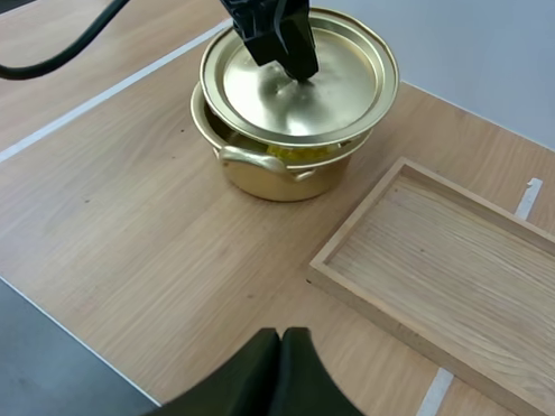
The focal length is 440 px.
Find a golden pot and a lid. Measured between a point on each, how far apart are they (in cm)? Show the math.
Golden pot: at (283, 135), depth ≈ 33.9 cm
Lid: at (327, 109), depth ≈ 35.5 cm
Offset in the image plane ≈ 4.3 cm
Depth offset = 35.5 - 33.9 = 1.6 cm
Total distance = √(offset in the image plane² + depth offset²) = √(4.3² + 1.6²) = 4.6 cm
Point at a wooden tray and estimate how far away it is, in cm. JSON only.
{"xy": [545, 327], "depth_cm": 35.2}
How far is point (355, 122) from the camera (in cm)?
35.1
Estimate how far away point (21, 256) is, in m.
0.350
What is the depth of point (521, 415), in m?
0.311
